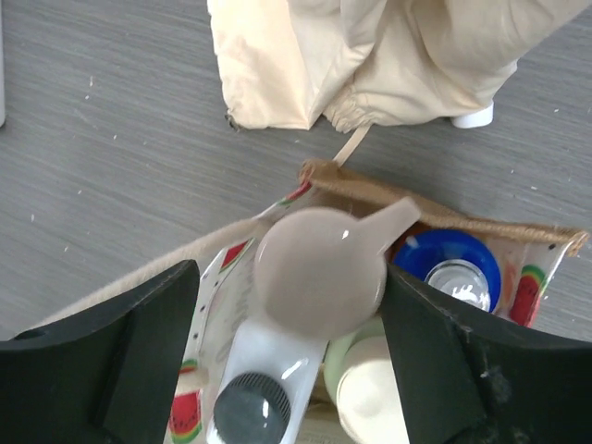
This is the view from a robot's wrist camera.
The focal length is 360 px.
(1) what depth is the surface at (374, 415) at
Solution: 17.3 centimetres
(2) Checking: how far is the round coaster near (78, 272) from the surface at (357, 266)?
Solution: No round coaster in view, so I can't say.
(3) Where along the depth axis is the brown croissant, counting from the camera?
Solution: The camera can't see the brown croissant from here.
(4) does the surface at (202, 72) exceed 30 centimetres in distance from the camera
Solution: yes
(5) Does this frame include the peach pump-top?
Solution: yes
